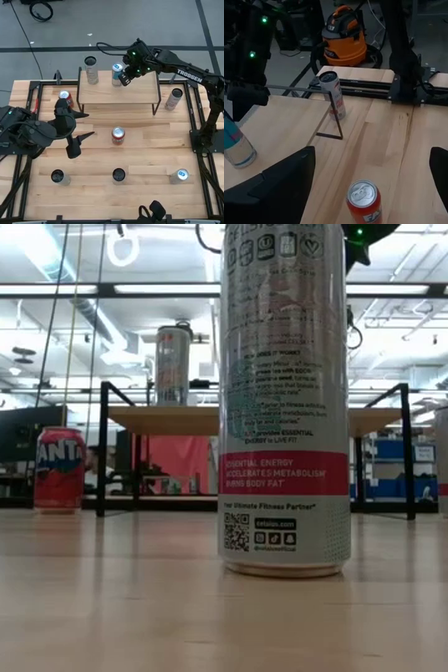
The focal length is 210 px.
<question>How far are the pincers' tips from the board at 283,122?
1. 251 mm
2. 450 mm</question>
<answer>2.</answer>
